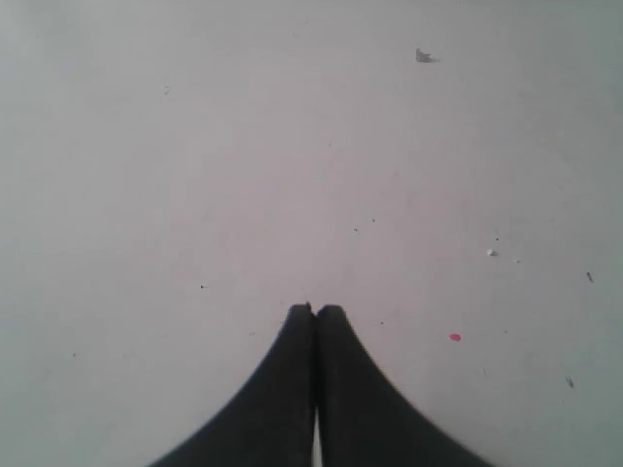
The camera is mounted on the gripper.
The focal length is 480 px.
**Determine whether point (189, 126) or point (18, 431) is closer to the camera.**
Point (18, 431)

**Which is the more faraway one, point (331, 306) or point (295, 35)?**
Point (295, 35)

**what depth is point (126, 128) at
I need it in cm.**
Approx. 42.7 cm

